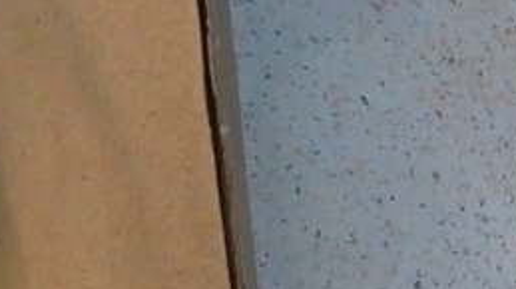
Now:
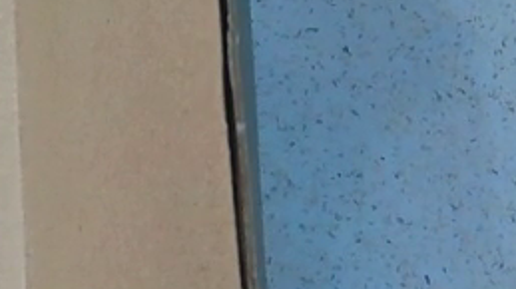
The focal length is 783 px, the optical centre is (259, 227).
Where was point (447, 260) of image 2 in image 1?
[382, 71]
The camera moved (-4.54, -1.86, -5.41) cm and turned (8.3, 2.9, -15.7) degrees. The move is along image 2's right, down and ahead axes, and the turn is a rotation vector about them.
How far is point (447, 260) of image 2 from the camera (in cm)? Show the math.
Match in image 1: (382, 71)
Lens distortion: small
With the camera's turn undone = (382, 71) rotated by (-8.3, -2.9, 15.7) degrees = (362, 218)
Shift in x = 362 - 447 = -85 px
Pixels from centre = 362 - 259 = 103 px
Depth = (focal length * move right - pixels from centre * move ahead) / shift = (783 * (-4.54) - 103 * (-5.41)) / (-85) = (-3554.82 - (-557.23)) / (-85) = -2997.59 / (-85) = 35.3 cm
